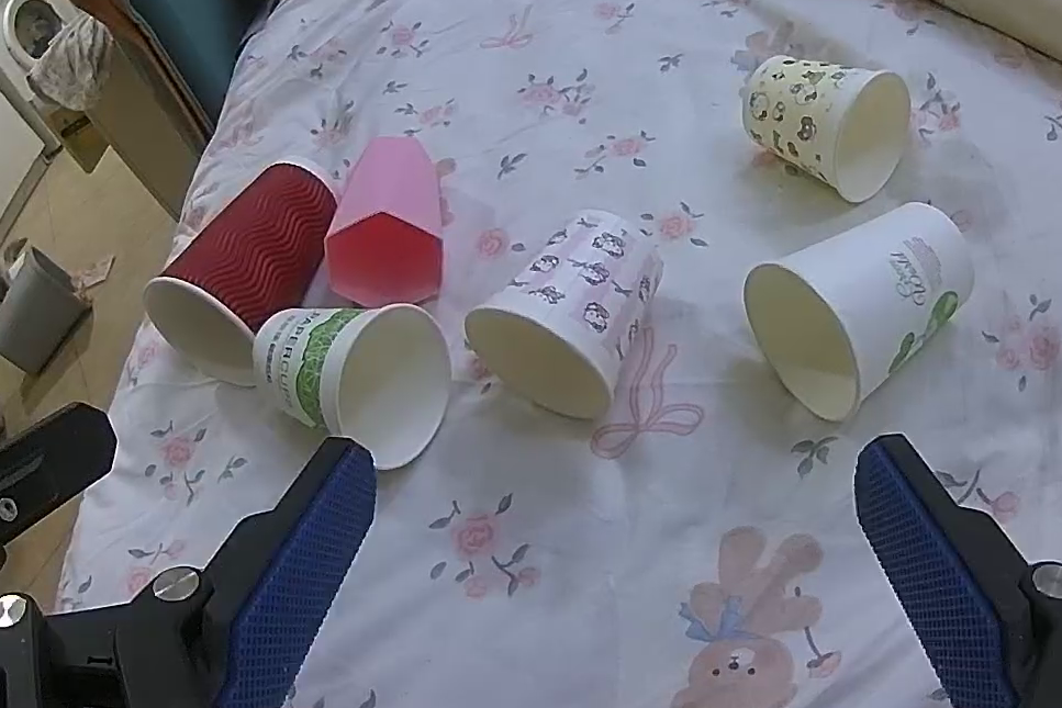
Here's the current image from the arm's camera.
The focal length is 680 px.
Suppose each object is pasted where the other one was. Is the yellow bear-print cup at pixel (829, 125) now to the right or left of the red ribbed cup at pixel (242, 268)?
left

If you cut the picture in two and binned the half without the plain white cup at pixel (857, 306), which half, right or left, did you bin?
left

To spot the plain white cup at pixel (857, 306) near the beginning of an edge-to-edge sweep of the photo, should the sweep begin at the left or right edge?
right

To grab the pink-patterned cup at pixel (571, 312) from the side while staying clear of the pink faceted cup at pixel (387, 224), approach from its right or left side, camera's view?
right

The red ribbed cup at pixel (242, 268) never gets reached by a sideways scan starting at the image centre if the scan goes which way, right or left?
right

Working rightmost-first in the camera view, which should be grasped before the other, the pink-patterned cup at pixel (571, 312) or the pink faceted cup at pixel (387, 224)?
the pink-patterned cup

